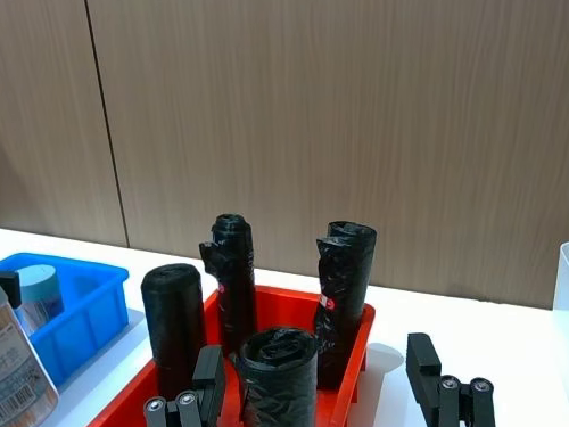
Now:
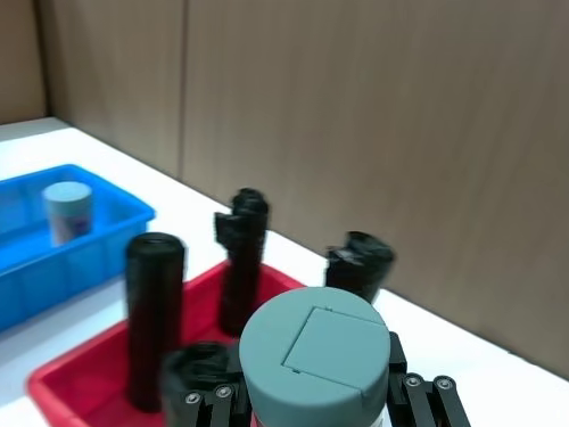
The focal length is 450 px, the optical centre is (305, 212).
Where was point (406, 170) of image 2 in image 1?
[348, 170]
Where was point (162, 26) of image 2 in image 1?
[79, 102]
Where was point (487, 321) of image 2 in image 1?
[454, 281]
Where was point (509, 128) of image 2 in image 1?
[423, 110]
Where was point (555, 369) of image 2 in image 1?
[520, 302]
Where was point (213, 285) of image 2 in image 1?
[214, 313]
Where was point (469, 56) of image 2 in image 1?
[375, 60]
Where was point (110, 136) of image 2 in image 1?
[41, 224]
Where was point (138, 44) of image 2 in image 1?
[55, 126]
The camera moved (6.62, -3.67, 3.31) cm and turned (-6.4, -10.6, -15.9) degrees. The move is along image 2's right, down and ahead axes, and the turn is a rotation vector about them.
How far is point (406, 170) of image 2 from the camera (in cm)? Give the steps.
In image 1: (348, 170)
Lens distortion: small
Corrected for the turn = (348, 170) rotated by (6.4, 10.6, 15.9) degrees = (453, 143)
Shift in x = 453 - 406 = 47 px
Pixels from centre = 453 - 305 = 148 px
Depth = (focal length × move right - pixels from centre × move ahead) / shift = (450 × 6.62 - 148 × 3.31) / 47 = (2979 - 489.88) / 47 = 2489.12 / 47 = 53.0 cm
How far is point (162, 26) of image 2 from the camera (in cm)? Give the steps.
In image 1: (79, 102)
Lens distortion: small
Corrected for the turn = (79, 102) rotated by (6.4, 10.6, 15.9) degrees = (211, 11)
Shift in x = 211 - 162 = 49 px
Pixels from centre = 211 - 305 = -94 px
Depth = (focal length × move right - pixels from centre × move ahead) / shift = (450 × 6.62 - (-94) × 3.31) / 49 = (2979 - (-311.14)) / 49 = 3290.14 / 49 = 67.1 cm
